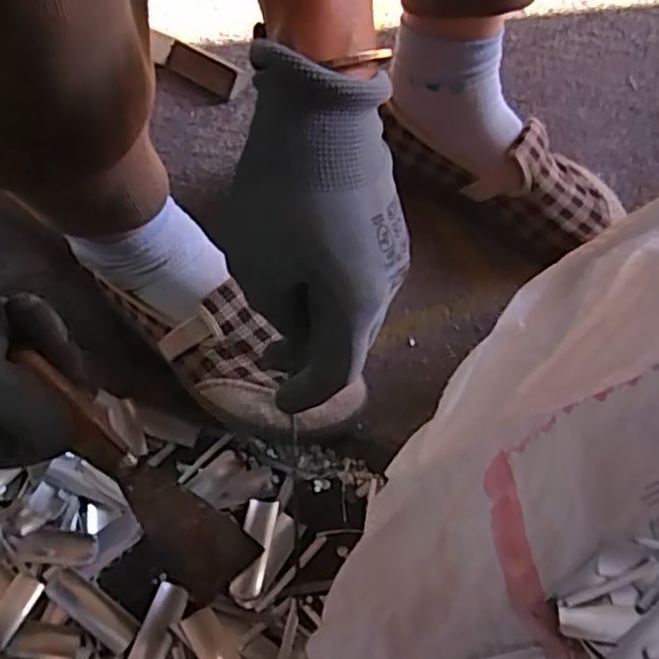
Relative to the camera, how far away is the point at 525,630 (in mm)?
394

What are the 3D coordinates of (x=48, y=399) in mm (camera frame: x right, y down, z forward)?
(-131, 33, 329)

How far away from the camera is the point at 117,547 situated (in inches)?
18.35

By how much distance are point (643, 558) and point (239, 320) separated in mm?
303

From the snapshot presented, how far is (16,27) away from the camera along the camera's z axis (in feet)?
0.732

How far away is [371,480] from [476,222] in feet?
0.783

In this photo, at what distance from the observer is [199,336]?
478 millimetres

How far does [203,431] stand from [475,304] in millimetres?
241

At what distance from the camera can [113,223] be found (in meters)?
0.379

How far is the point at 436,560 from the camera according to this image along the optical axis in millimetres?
350

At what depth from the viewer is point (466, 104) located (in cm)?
50.8

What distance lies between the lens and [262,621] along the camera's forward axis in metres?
0.447

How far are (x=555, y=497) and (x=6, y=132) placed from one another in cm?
33.6

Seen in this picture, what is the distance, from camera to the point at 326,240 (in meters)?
0.273

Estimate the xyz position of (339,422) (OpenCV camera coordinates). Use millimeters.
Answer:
(9, 64, 471)

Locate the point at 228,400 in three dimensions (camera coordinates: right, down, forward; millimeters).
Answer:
(-67, 48, 469)

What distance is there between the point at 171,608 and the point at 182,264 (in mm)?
226
